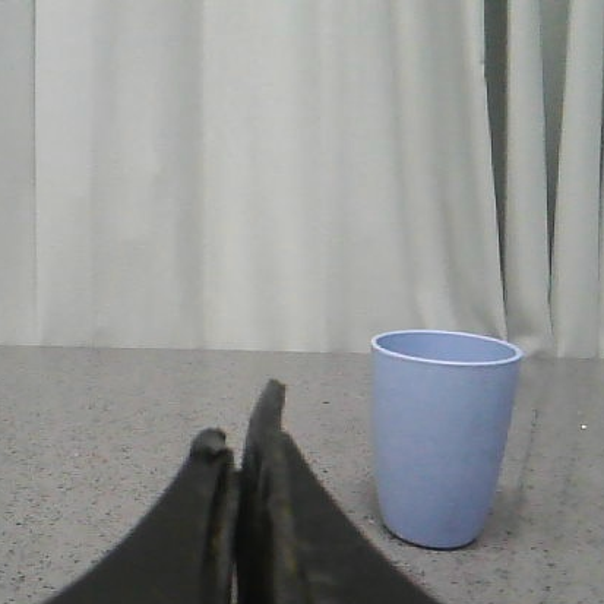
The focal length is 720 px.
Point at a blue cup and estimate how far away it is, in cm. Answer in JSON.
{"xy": [443, 383], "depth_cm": 35.4}
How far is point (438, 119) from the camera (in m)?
0.754
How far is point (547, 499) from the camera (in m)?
0.451
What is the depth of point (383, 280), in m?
0.798
